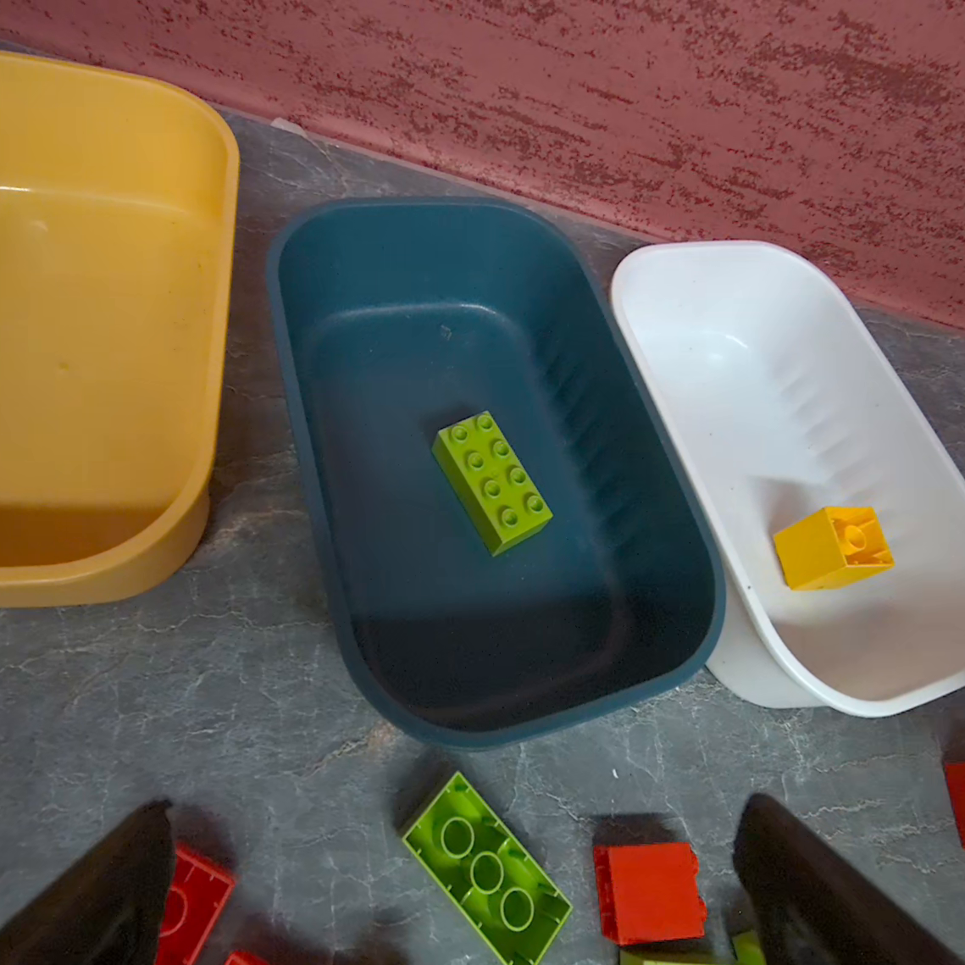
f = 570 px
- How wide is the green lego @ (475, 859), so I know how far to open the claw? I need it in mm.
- Approx. 32 millimetres.
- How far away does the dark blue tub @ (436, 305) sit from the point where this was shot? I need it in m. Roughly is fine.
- Approx. 0.34 metres.
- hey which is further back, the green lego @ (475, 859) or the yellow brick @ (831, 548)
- The yellow brick.
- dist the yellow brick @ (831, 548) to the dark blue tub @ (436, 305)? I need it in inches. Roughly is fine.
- Approx. 10 inches.
